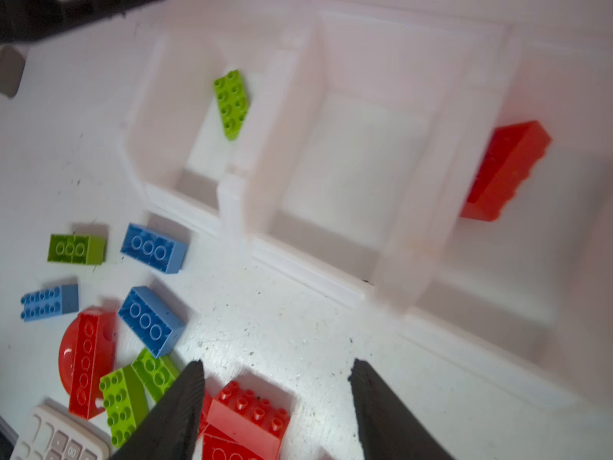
In a copy of this image mirrored left-to-right, is the blue brick at x=146, y=315 to the right or left of the red lego at x=519, y=142?
right
Suppose the blue brick at x=146, y=315 is moved to where the blue lego at x=49, y=302 now sits. Which way does it go in the image, right or left?
left
Would you agree or disagree that, from the camera's view, the green brick at x=126, y=406 is not on the gripper's left?
disagree
To bring the red lego at x=519, y=142 toward the green brick at x=126, y=406, should the gripper drag it leftward in the image?
yes
If a fog effect that thickens with distance were added to this image, which of the red lego at x=519, y=142 or the blue brick at x=146, y=315 would look more washed out?
the blue brick
If a pan meant to centre the blue lego at x=49, y=302 went the wrong way, which edge of the view would the blue lego at x=49, y=302 drift toward, left or right?
left
